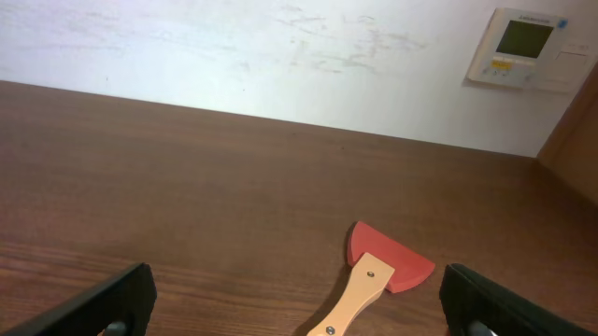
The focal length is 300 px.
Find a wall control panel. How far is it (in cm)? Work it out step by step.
Position in the image: (523, 47)
Edges: (480, 42), (557, 55)
Size in the image = √((557 - 480)² + (55 - 42)²) = 78 px
Physical size ≈ 14.8 cm
Distance from the camera = focal length × physical size / size in the image = 300 × 14.8 / 78 = 56.9 cm
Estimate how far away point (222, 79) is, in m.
0.592
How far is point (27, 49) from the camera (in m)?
0.564
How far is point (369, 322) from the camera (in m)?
0.272
